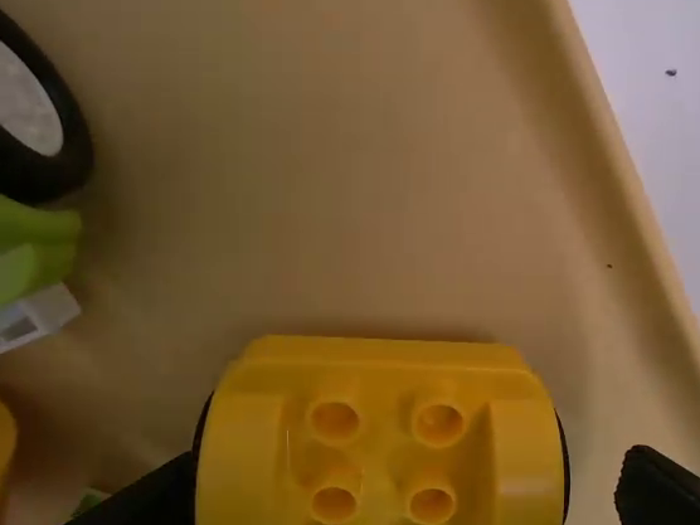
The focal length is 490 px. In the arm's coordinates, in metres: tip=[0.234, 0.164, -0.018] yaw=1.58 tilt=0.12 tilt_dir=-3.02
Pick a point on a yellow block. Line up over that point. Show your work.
Yellow block: pixel (384, 463)
Spot straight below the gripper: (416, 476)
Offset right in the image ≈ -0.005 m
Offset up in the image ≈ 0.010 m
Image right, in the arm's axes = (cos(yaw), sin(yaw)) = (cos(1.58), sin(1.58)) = (-0.009, 1.000)
Image up, in the arm's axes = (-sin(yaw), cos(yaw)) = (-1.000, -0.009)
Move = offset right × image right + offset up × image up = -0.005 × (-0.009, 1.000) + 0.010 × (-1.000, -0.009) = (-0.010, -0.005) m
Goal = tip + move = (0.234, 0.164) + (-0.010, -0.005) = (0.224, 0.159) m
Distance to move = √((-0.010)² + (-0.005)²) = 0.011 m
Lined up to begin with (within 0.02 m)? 0.011 < 0.02, so yes
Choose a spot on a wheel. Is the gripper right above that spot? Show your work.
Wheel: pixel (28, 117)
Spot straight below the gripper: (416, 476)
Offset right in the image ≈ -0.051 m
Offset up in the image ≈ 0.065 m
Image right, in the arm's axes = (cos(yaw), sin(yaw)) = (cos(1.58), sin(1.58)) = (-0.009, 1.000)
Image up, in the arm's axes = (-sin(yaw), cos(yaw)) = (-1.000, -0.009)
Move = offset right × image right + offset up × image up = -0.051 × (-0.009, 1.000) + 0.065 × (-1.000, -0.009) = (-0.065, -0.052) m
Goal = tip + move = (0.234, 0.164) + (-0.065, -0.052) = (0.169, 0.112) m
Distance to move = √((-0.065)² + (-0.052)²) = 0.083 m
Lined up (within 0.02 m)? 0.083 ≥ 0.02, so no
